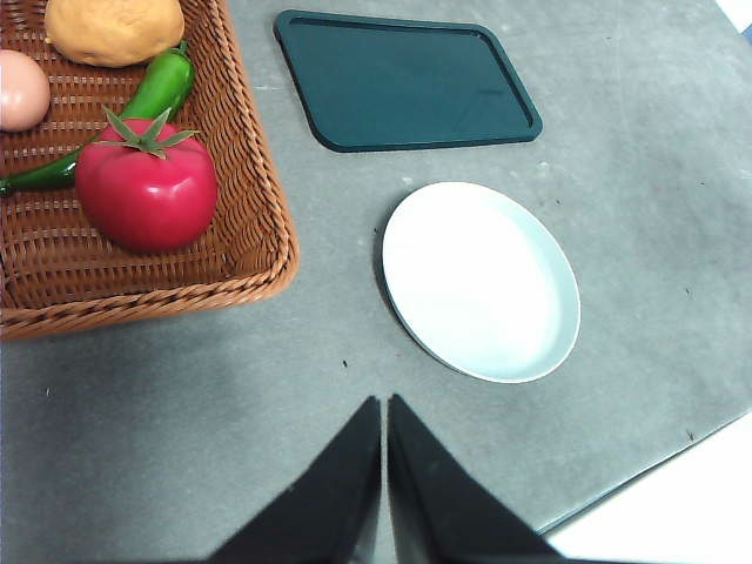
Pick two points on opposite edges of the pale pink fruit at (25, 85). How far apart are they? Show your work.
True span: about 4.8 cm
Edges: (25, 54), (25, 129)
Span in pixels = 129 - 54 = 75 px
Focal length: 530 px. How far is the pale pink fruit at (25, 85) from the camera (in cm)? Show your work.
Depth = focal length * true span / span in pixels = 530 * 4.8 / 75 = 33.9 cm
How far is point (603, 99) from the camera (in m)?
0.68
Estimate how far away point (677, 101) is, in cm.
74.8
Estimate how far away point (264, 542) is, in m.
0.07
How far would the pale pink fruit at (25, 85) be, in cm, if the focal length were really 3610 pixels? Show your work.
Depth = focal length * true span / span in pixels = 3610 * 4.8 / 75 = 231.0 cm
